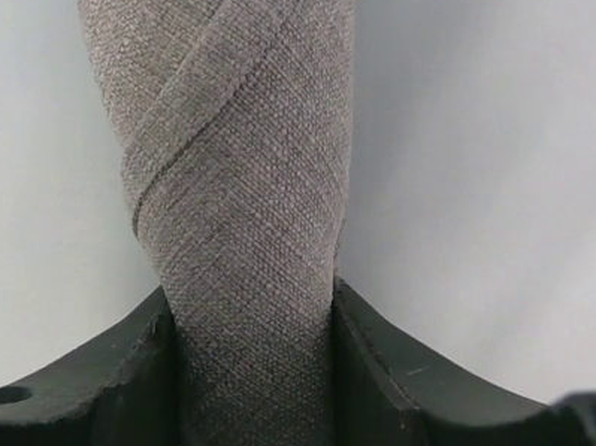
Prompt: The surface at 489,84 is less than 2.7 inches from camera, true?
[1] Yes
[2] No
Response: 2

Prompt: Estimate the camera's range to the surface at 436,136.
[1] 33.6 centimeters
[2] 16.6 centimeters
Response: 2

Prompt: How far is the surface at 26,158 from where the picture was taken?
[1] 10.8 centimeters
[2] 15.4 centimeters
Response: 2

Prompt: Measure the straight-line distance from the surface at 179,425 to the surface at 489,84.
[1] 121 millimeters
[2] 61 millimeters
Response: 1

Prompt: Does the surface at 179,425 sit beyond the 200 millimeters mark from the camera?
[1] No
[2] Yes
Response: 1

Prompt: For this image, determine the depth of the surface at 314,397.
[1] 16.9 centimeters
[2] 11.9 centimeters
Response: 2

